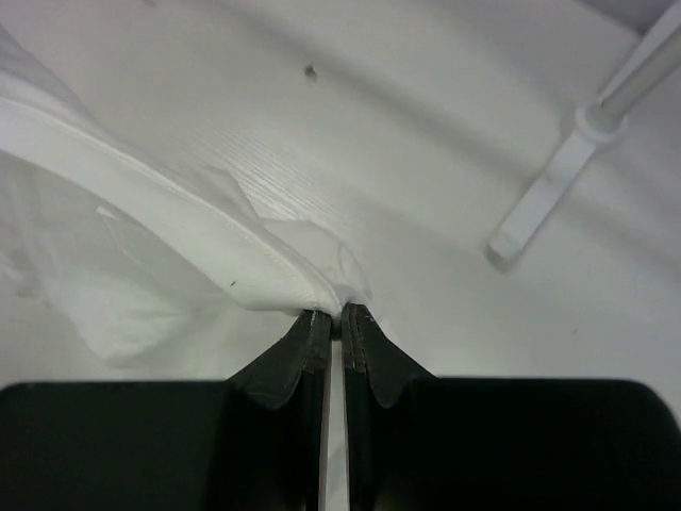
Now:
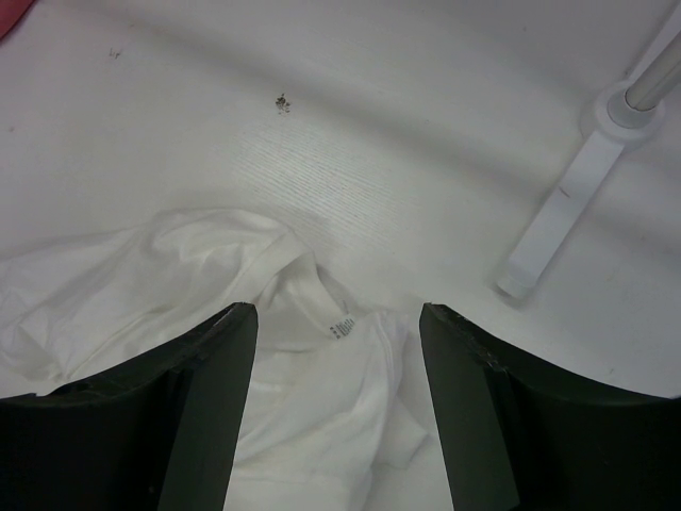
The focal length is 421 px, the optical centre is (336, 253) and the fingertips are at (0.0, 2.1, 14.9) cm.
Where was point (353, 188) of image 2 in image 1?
[370, 154]
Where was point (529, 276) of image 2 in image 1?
[516, 243]
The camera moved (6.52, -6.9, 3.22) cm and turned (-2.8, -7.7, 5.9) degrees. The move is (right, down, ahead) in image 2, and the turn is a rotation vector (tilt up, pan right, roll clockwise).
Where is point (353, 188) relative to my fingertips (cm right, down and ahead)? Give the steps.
In image 1: (370, 154)
Lens distortion: small
Corrected for the turn = (370, 154) rotated by (2.8, 7.7, -5.9) degrees = (417, 124)
Parallax in x = 417 - 353 = 64 px
Pixels from centre = 417 - 336 = 81 px
Depth = (focal length * move right - pixels from centre * move ahead) / parallax = (421 * 6.52 - 81 * 3.22) / 64 = (2744.92 - 260.82) / 64 = 2484.1 / 64 = 38.8 cm
Right of the camera = (x - centre x) * depth / focal length = (353 - 336) * 38.8 / 421 = 1.6 cm
Down from the camera = (y - centre y) * depth / focal length = (188 - 253) * 38.8 / 421 = -6.0 cm
Offset = (right, down, depth) - fingertips = (1.6, -6.0, 38.8) - (0.0, 2.1, 14.9) = (1.6, -8.1, 23.9) cm
Is that point where the fingertips would close? no
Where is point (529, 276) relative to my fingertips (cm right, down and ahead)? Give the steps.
In image 1: (516, 243)
Lens distortion: small
Corrected for the turn = (516, 243) rotated by (2.8, 7.7, -5.9) degrees = (585, 198)
Parallax in y = 198 - 276 = -78 px
Pixels from centre = 198 - 253 = -55 px
Depth = (focal length * move down - pixels from centre * move ahead) / parallax = (421 * (-6.9) - (-55) * 3.22) / (-78) = (-2904.9 - (-177.1)) / (-78) = -2727.8 / (-78) = 35.0 cm
Right of the camera = (x - centre x) * depth / focal length = (529 - 336) * 35.0 / 421 = 16.0 cm
Down from the camera = (y - centre y) * depth / focal length = (276 - 253) * 35.0 / 421 = 1.9 cm
Offset = (right, down, depth) - fingertips = (16.0, 1.9, 35.0) - (0.0, 2.1, 14.9) = (16.0, -0.2, 20.1) cm
Is that point where the fingertips would close? no
